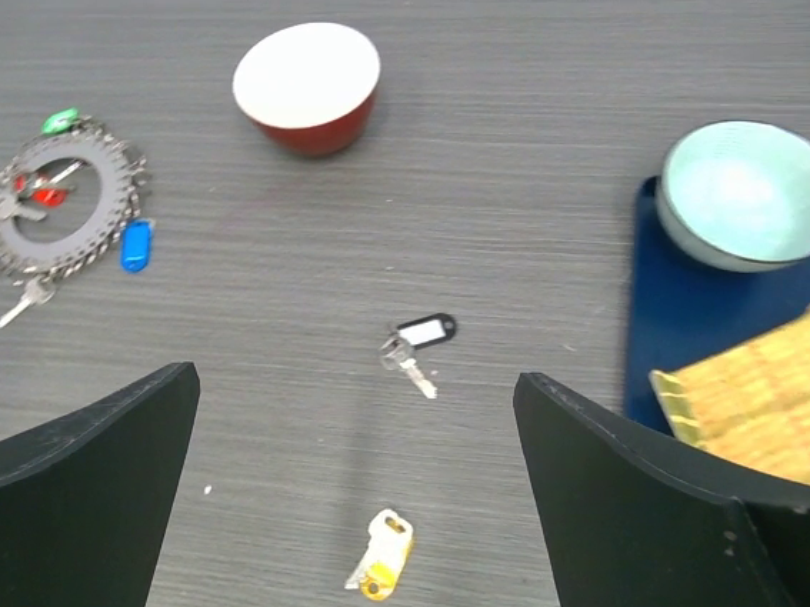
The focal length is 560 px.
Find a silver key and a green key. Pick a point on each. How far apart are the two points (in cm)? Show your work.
Silver key: pixel (37, 292), depth ≈ 45.4 cm
Green key: pixel (60, 123), depth ≈ 51.9 cm
Offset in the image plane ≈ 16.2 cm
Depth offset = 51.9 − 45.4 = 6.5 cm
Distance = √(offset in the image plane² + depth offset²) = √(16.2² + 6.5²) = 17.5 cm
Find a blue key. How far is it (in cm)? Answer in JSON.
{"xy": [139, 233], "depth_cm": 46.4}
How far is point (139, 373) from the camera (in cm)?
41.4
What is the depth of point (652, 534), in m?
0.08
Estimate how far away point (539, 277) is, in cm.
41.5
